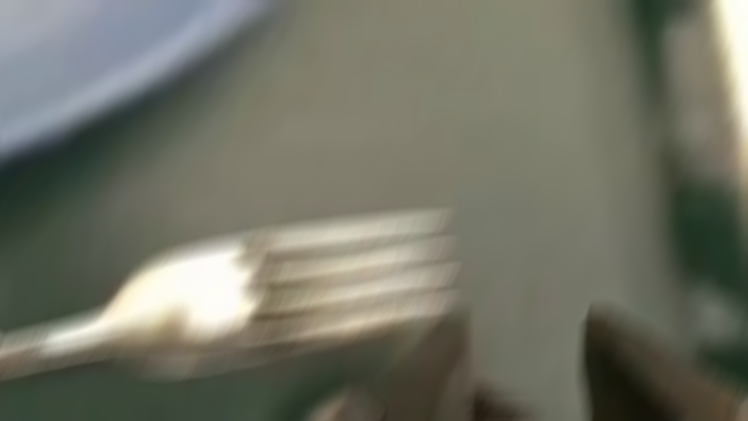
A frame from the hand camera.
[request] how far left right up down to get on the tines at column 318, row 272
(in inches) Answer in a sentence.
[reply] That's 1.5 in to the left and 0.0 in up.
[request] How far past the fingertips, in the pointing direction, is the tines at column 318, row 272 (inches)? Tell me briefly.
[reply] 0.9 in or so.
